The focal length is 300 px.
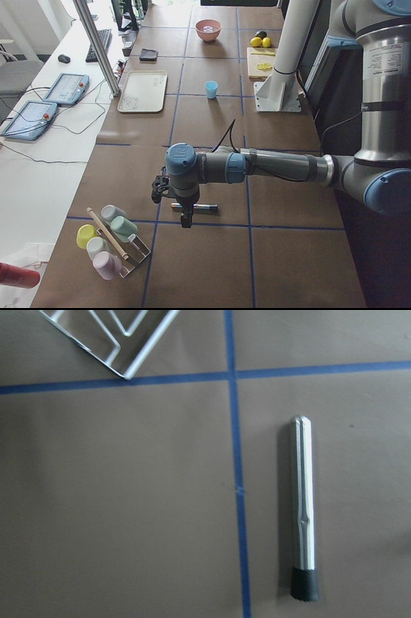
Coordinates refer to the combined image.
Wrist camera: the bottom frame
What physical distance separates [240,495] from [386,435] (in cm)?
18.3

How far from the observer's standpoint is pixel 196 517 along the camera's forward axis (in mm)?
361

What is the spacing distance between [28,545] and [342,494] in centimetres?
38.9

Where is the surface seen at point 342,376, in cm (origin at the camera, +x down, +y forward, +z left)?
(-10.4, 34.7, -15.8)

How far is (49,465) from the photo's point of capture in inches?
14.45

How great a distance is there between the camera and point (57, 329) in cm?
36.0

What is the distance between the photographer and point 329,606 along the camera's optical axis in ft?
1.169

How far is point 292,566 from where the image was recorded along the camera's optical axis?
1.172 feet

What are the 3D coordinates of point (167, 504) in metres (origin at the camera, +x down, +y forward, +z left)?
(0.047, 0.362, 0.047)

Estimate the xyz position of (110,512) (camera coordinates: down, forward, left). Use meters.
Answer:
(0.057, 0.366, 0.117)

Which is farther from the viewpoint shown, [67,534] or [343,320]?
[67,534]

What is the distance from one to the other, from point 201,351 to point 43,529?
0.291 meters

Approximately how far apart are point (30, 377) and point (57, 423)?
66 mm

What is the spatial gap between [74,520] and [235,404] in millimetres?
242

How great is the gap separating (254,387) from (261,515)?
0.152 meters

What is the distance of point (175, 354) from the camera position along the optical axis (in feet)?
1.163

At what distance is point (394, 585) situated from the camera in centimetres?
35.3

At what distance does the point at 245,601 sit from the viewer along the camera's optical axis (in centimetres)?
36.2

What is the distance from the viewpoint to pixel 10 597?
1.230 feet

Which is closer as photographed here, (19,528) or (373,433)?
(373,433)

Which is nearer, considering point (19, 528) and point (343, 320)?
point (343, 320)
